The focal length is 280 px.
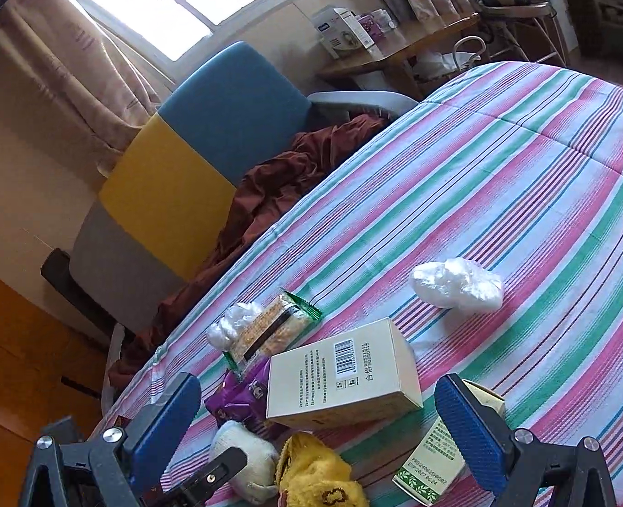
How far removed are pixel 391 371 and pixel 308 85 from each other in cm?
123.8

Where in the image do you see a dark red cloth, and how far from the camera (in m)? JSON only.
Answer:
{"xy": [282, 186], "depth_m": 0.588}

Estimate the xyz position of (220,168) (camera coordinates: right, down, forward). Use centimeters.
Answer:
(-29.2, -27.9, 85.2)

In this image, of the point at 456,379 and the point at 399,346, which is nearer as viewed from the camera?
the point at 456,379

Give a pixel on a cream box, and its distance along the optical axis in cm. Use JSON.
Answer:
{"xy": [342, 379], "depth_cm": 15.8}

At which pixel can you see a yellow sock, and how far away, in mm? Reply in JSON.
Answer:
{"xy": [319, 489], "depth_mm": 117}

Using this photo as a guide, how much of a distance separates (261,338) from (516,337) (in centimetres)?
23.0

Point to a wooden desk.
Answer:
(401, 49)

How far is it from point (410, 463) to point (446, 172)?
0.280 m

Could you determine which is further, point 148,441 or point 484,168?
point 484,168

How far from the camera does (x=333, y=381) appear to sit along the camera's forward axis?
0.524ft

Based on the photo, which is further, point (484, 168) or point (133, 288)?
point (133, 288)

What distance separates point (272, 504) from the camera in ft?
0.542

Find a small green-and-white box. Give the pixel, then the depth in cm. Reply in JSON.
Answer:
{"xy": [438, 462], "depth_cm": 10.6}

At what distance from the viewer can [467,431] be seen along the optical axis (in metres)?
0.070

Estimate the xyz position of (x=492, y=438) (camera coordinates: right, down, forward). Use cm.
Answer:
(5.4, 5.2, 5.6)

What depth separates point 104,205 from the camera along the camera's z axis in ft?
2.684

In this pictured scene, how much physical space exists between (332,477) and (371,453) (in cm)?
4.5

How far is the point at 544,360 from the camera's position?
123mm

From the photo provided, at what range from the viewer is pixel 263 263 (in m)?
0.391

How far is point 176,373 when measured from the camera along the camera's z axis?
0.376m

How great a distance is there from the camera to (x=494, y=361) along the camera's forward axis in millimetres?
146

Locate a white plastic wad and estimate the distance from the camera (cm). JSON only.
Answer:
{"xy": [456, 285], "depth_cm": 16.2}
